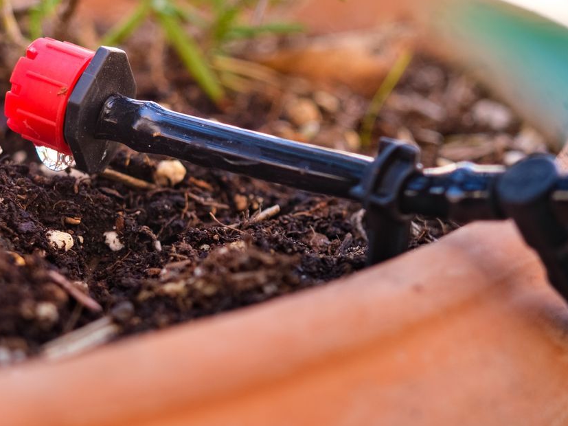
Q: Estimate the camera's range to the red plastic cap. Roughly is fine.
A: Estimated at 18 centimeters.
